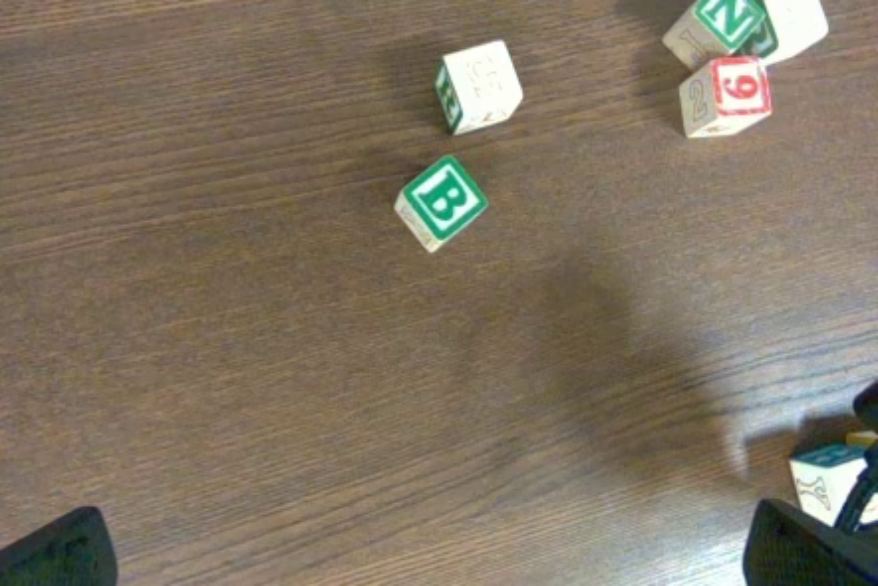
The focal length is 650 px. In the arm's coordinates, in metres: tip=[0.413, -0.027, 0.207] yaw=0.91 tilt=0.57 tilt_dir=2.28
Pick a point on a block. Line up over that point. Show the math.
Block: pixel (479, 84)
Spot straight below the gripper: (374, 428)
Gap right in the image ≈ 0.044 m
Gap up in the image ≈ 0.158 m
Image right, in the arm's axes = (cos(yaw), sin(yaw)) = (cos(0.91), sin(0.91)) = (0.614, 0.790)
Image up, in the arm's axes = (-sin(yaw), cos(yaw)) = (-0.790, 0.614)
Move = gap right * image right + gap up * image up = 0.044 * (0.614, 0.790) + 0.158 * (-0.790, 0.614) = (-0.098, 0.132) m
New position = tip + move = (0.413, -0.027) + (-0.098, 0.132) = (0.315, 0.105) m
Distance to move = sqrt((-0.098)^2 + 0.132^2) = 0.164 m
Lined up to begin with (within 0.02 m)? 0.164 >= 0.02, so no
